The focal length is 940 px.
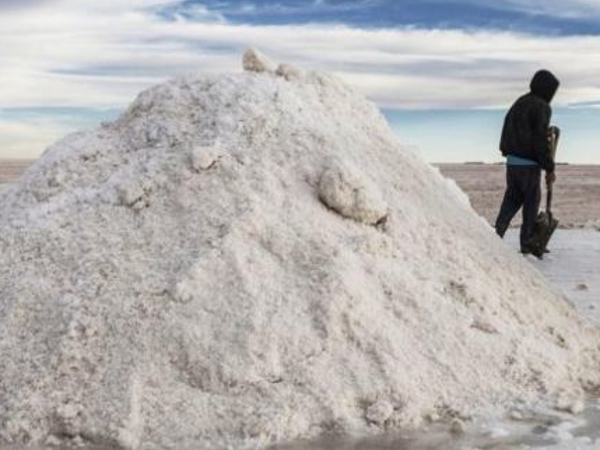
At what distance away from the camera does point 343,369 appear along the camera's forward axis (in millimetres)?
3792

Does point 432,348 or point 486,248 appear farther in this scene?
point 486,248

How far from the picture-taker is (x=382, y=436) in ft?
11.6

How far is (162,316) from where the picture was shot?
3947 mm

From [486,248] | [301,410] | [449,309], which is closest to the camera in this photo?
[301,410]

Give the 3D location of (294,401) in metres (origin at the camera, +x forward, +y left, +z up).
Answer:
(3.64, 0.02, -0.68)

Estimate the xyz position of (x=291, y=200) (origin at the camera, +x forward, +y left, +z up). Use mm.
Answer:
(4556, 38, 119)

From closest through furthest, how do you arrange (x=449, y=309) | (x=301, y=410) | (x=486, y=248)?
1. (x=301, y=410)
2. (x=449, y=309)
3. (x=486, y=248)

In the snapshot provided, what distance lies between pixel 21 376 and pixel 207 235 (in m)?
0.99

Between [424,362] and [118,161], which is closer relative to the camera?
[424,362]

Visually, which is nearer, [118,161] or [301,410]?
[301,410]

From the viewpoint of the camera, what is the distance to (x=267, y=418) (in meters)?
3.55

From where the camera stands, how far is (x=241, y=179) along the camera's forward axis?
4610 millimetres

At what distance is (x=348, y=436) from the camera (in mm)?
3526

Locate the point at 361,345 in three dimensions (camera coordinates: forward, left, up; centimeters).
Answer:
(389, -26, -50)

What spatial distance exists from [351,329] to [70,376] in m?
1.13

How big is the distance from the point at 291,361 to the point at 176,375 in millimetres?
451

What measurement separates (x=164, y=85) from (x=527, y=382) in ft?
9.00

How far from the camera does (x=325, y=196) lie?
4.60m

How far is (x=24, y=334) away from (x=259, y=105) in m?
1.82

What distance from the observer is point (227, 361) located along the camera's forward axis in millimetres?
3753

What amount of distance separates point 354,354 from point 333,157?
134cm

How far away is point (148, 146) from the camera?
507cm
